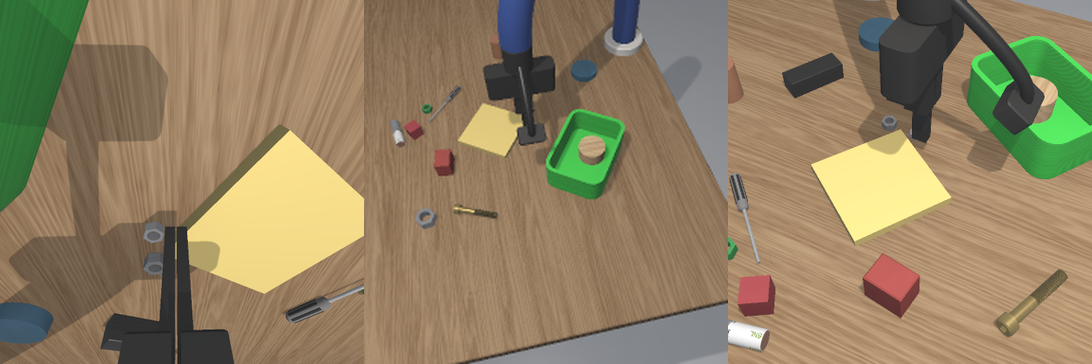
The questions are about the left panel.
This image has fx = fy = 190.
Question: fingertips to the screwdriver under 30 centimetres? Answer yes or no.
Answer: Yes.

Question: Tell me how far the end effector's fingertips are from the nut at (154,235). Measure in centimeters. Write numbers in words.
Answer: Three centimetres.

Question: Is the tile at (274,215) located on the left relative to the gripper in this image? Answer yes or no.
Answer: No.

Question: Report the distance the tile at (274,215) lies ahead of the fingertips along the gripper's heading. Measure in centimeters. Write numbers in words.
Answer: One centimetre.

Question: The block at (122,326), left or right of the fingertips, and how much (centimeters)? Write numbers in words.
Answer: Left by six centimetres.

